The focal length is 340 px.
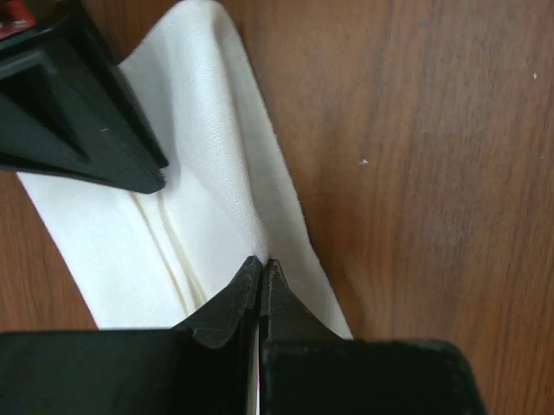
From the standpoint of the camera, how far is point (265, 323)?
8.1 cm

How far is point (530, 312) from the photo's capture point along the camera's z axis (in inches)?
6.37

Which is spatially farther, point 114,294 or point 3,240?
point 3,240

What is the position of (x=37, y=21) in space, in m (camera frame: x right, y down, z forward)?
(-0.081, -0.063, 0.111)

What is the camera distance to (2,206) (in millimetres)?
234

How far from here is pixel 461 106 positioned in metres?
0.151

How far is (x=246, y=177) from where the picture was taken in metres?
0.167

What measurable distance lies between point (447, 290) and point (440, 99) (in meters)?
0.093

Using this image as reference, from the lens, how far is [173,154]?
0.597 ft

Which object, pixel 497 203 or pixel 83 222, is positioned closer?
pixel 497 203

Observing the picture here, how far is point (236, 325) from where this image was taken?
0.077 metres

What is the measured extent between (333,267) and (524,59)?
0.419ft

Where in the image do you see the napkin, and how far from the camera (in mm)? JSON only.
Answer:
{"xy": [209, 148], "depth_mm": 167}

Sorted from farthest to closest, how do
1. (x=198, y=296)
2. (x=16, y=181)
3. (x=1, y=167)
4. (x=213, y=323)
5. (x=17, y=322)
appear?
(x=17, y=322), (x=16, y=181), (x=198, y=296), (x=1, y=167), (x=213, y=323)

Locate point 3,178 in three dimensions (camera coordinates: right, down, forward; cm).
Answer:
(-19.2, -2.2, 22.9)

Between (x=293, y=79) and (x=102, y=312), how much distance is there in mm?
182

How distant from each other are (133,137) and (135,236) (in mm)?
69

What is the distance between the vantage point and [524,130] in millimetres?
147
